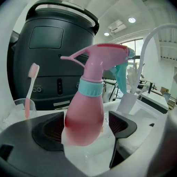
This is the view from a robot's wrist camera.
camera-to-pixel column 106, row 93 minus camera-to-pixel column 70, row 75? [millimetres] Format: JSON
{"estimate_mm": 1355}
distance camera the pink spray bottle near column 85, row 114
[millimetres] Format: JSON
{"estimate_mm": 68}
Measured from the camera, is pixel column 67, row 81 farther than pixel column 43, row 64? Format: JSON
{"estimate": true}
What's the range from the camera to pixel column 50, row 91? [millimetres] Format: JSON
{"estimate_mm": 240}
